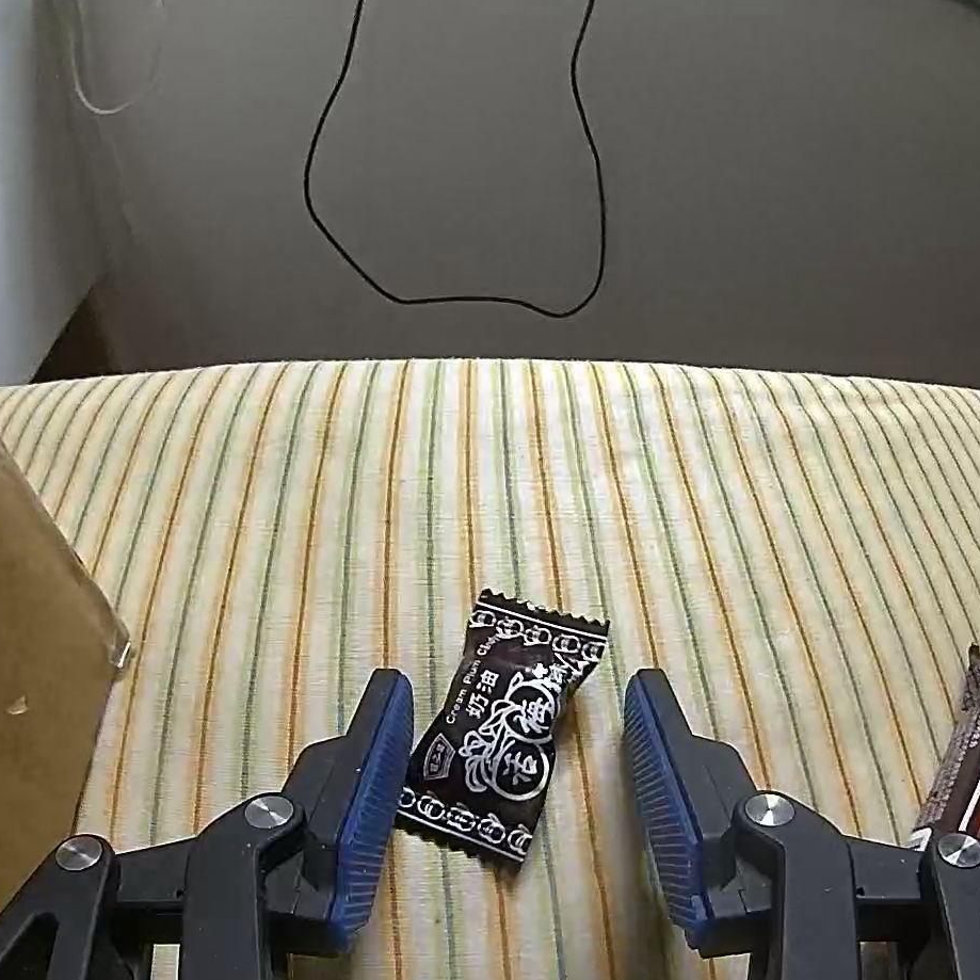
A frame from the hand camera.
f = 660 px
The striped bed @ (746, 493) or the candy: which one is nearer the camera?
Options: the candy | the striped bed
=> the candy
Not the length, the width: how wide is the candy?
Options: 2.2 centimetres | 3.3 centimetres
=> 2.2 centimetres
